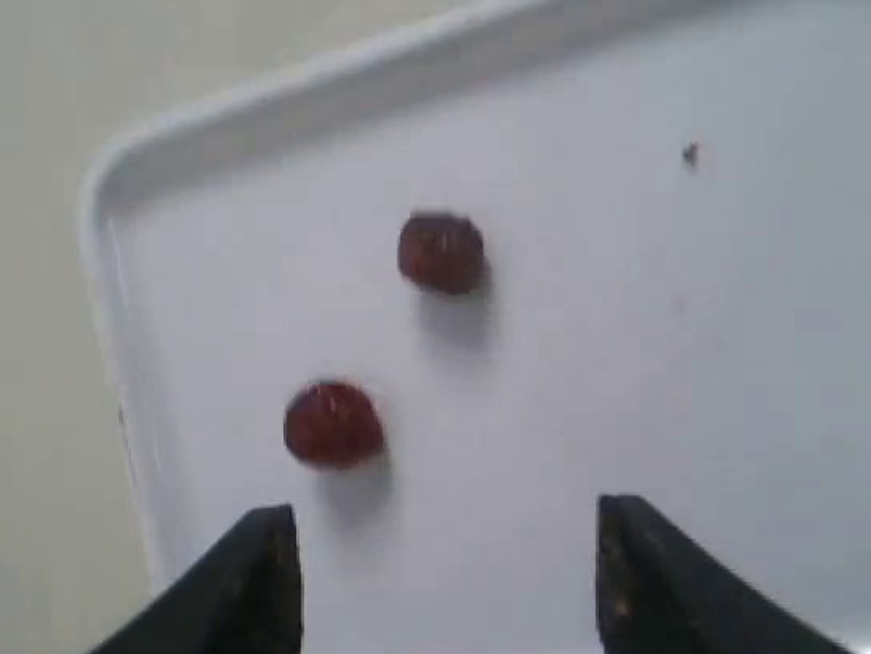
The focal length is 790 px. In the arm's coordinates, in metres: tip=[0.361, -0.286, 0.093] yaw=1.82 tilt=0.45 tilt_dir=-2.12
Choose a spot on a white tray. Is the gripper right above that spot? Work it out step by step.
White tray: at (714, 340)
Going straight down, the gripper lands at: (561, 443)
Error right in the picture ≈ 0.041 m
Error up in the picture ≈ 0.030 m
Picture right, in the arm's axes = (cos(yaw), sin(yaw)) = (cos(1.82), sin(1.82)) = (-0.247, 0.969)
Picture up, in the arm's axes = (-sin(yaw), cos(yaw)) = (-0.969, -0.247)
Move = error right · picture right + error up · picture up = 0.041 · (-0.247, 0.969) + 0.030 · (-0.969, -0.247) = (-0.039, 0.032) m
New position = tip + move = (0.361, -0.286) + (-0.039, 0.032) = (0.322, -0.254) m
Distance to move = √((-0.039)² + 0.032²) = 0.050 m
Lined up (within 0.02 m)? 0.050 ≥ 0.02, so no
